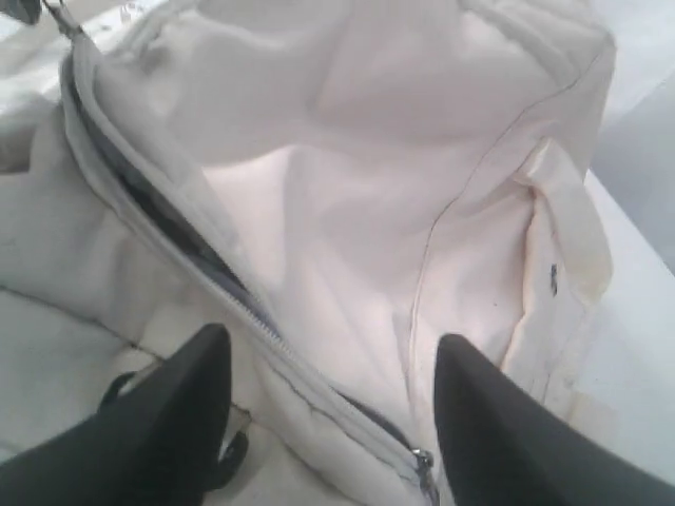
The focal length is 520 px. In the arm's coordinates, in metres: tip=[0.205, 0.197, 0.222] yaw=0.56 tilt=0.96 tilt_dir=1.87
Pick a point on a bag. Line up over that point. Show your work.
Bag: at (408, 179)
Where the gripper would land: (194, 480)
Offset right in the image ≈ 0.099 m
Offset up in the image ≈ 0.173 m
Image right, in the arm's axes = (cos(yaw), sin(yaw)) = (cos(0.56), sin(0.56)) = (0.847, 0.531)
Image up, in the arm's axes = (-sin(yaw), cos(yaw)) = (-0.531, 0.847)
Move = offset right · image right + offset up · image up = 0.099 · (0.847, 0.531) + 0.173 · (-0.531, 0.847) = (-0.008, 0.199) m
Target = tip + move = (0.205, 0.197) + (-0.008, 0.199) = (0.197, 0.396) m
Distance to move = √((-0.008)² + 0.199²) = 0.199 m
Lined up before the move (within 0.02 m)? 0.199 ≥ 0.02, so no
